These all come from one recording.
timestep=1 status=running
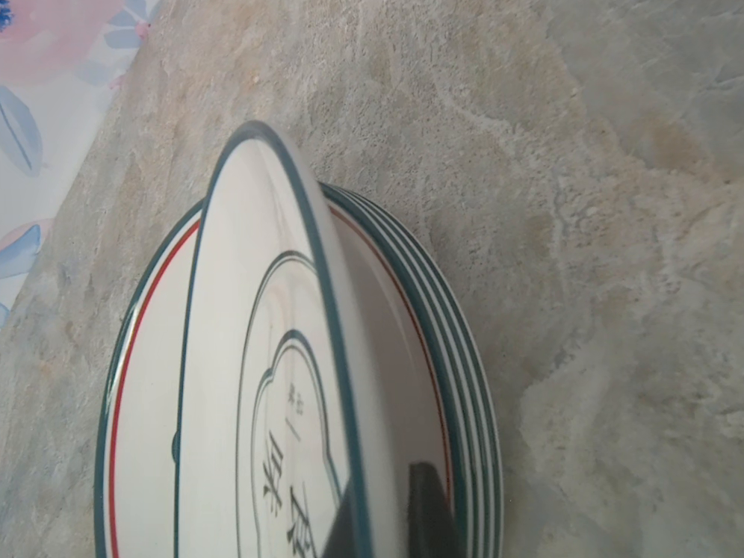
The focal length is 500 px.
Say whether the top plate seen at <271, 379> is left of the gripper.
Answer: yes
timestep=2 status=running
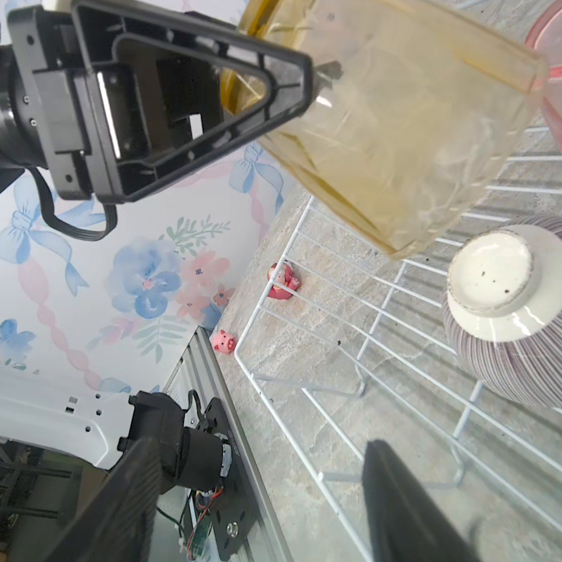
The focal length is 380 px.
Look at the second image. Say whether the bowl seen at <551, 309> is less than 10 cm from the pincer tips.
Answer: no
